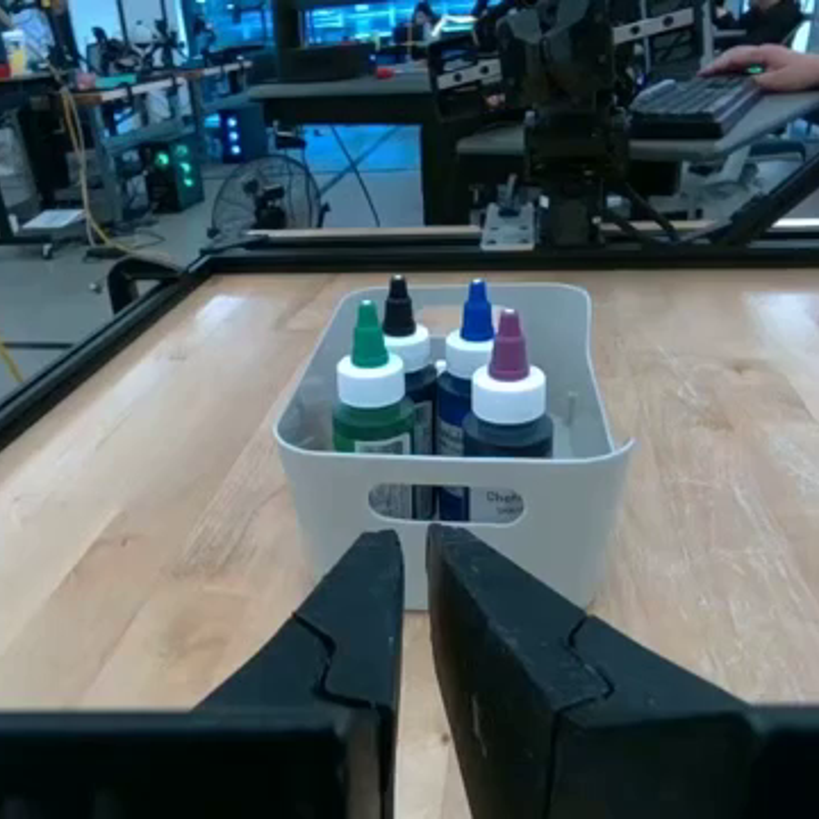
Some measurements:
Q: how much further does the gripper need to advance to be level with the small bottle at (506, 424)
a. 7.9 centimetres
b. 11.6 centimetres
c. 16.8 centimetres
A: c
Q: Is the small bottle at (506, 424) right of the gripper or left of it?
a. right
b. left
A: a
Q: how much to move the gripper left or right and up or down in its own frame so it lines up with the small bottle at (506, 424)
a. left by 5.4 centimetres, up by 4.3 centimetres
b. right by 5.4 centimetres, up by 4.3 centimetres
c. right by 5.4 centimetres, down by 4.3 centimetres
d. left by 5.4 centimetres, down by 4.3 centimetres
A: c
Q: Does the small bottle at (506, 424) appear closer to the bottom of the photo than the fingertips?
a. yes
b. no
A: b
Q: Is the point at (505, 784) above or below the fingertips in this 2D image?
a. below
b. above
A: a
